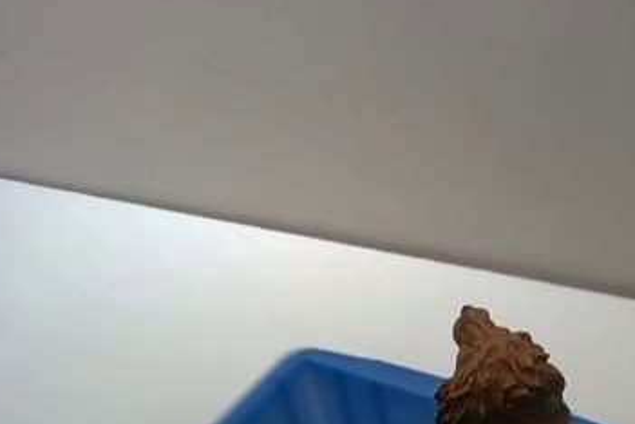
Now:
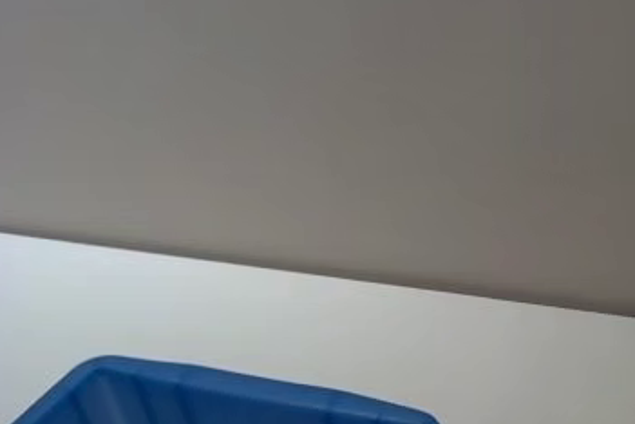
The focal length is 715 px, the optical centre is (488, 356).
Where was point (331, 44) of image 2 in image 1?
[524, 50]
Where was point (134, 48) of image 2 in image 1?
[339, 53]
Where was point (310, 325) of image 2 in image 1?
hidden
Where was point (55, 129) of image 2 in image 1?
[264, 127]
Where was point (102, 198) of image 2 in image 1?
[299, 190]
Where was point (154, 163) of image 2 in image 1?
[348, 160]
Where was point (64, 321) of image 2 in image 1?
[264, 305]
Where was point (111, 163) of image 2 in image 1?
[310, 159]
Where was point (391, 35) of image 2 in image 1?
[585, 41]
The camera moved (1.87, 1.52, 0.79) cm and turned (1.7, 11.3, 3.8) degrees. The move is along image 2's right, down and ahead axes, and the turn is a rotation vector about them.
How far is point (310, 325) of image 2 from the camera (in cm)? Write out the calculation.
Match in image 1: hidden, so can't triangulate
Depth by eye ≈ 47.4 cm
